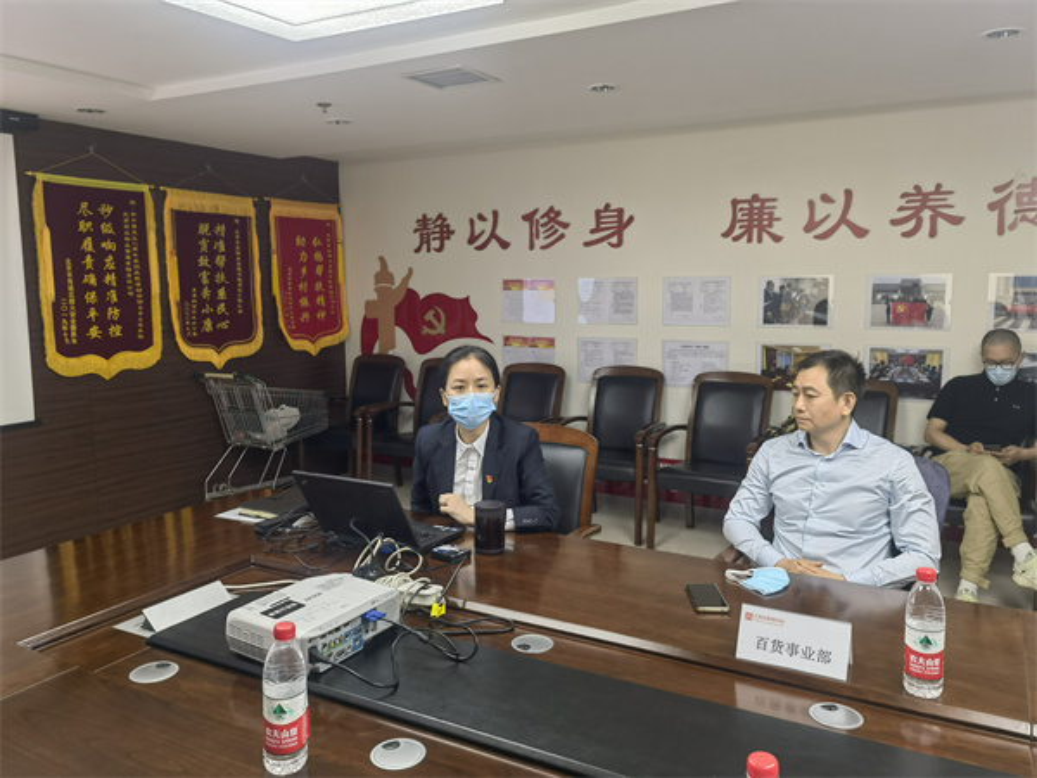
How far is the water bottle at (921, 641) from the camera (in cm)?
147.4
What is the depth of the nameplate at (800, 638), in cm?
157.6
